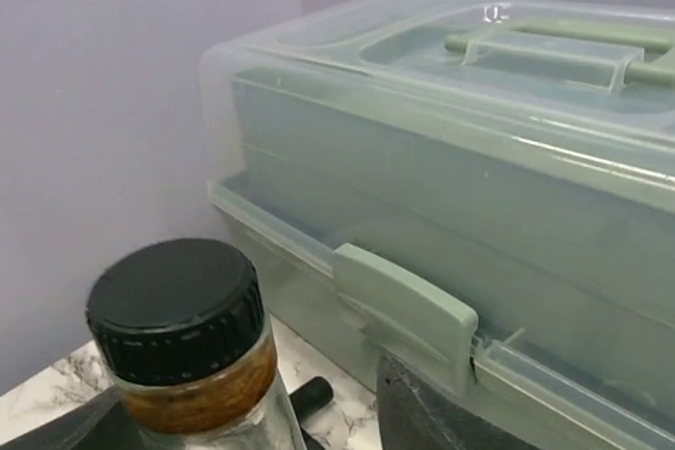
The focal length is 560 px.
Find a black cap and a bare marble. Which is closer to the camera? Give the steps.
Black cap: pixel (177, 307), depth ≈ 8.3 cm
Bare marble: pixel (77, 378), depth ≈ 44.9 cm
Comparison: 8.3 < 44.9
Answer: black cap
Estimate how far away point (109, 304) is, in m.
0.086
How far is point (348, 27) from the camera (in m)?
0.365
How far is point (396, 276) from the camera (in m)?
0.270
